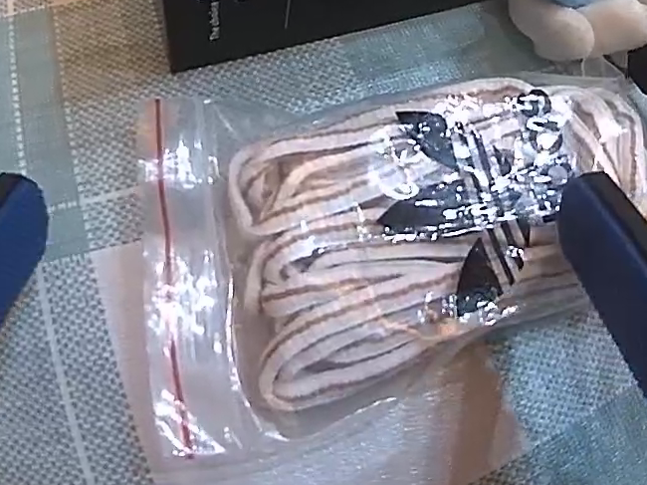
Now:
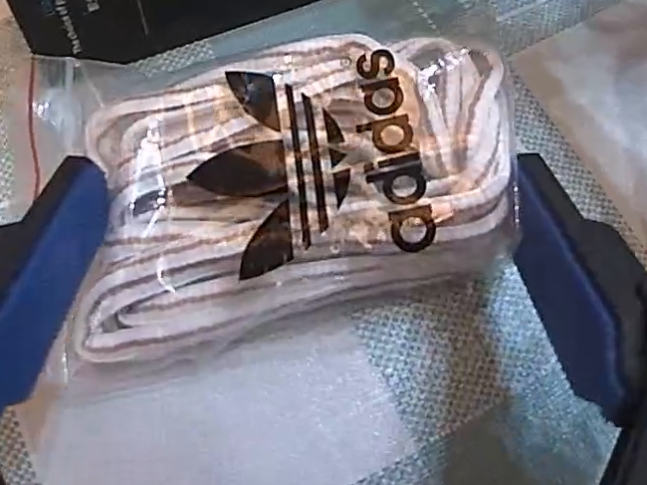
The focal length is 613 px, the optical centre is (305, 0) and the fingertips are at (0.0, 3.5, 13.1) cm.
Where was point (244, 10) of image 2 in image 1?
[374, 12]
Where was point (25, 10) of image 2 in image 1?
out of view
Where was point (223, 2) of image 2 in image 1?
[358, 2]
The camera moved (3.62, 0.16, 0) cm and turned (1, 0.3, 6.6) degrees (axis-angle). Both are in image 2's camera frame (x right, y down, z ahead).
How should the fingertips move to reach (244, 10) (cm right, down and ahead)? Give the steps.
Match in image 1: (374, 12)
Lens distortion: small
With the camera's turn undone = (374, 12) rotated by (-1, -0.3, -6.6) degrees = (372, 15)
Disparity in x = 372 - 244 = 128 px
Pixels from centre = 372 - 305 = 67 px
Depth = (focal length * move right - pixels from centre * move ahead) / disparity = (613 * 3.62 - 67 * 0) / 128 = (2219.06 - 0) / 128 = 2219.06 / 128 = 17.3 cm
Right of the camera = (x - centre x) * depth / focal length = (244 - 305) * 17.3 / 613 = -1.7 cm
Down from the camera = (y - centre y) * depth / focal length = (10 - 0) * 17.3 / 613 = 0.3 cm
From the fingertips = (right, down, depth) - fingertips = (-1.7, 0.3, 17.3) - (0.0, 3.5, 13.1) = (-1.7, -3.2, 4.2) cm
Is that point where the fingertips would close? no
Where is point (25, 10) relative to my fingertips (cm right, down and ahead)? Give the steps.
Match in image 1: out of view, so can't triangulate
Depth ~ 13.2 cm
Right of the camera ~ -6.5 cm
Down from the camera ~ 0.2 cm
From the fingertips = (right, down, depth) - fingertips = (-6.5, 0.2, 13.2) - (0.0, 3.5, 13.1) = (-6.5, -3.3, 0.1) cm
Is that point where the fingertips would close? no
